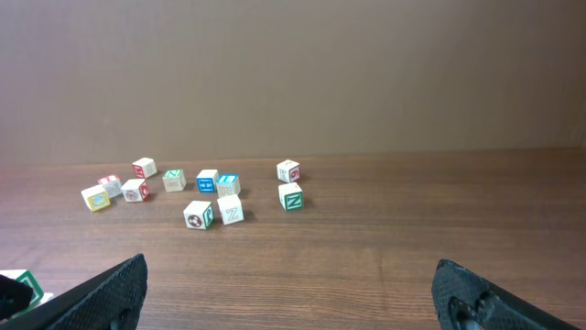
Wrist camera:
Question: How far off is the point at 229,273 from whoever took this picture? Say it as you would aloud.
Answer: Fourteen inches

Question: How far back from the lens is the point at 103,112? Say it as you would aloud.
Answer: Twenty-five inches

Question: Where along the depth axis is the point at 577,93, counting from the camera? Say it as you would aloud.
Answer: Twenty-one inches

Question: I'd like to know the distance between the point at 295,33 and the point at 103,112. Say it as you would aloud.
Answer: Seventeen inches

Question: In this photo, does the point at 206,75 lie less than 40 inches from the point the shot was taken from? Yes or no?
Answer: Yes

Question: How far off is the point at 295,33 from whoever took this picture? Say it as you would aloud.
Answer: Twenty-one inches

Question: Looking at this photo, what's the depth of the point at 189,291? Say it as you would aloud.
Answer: Thirteen inches

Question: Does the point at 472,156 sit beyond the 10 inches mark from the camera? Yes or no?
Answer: Yes

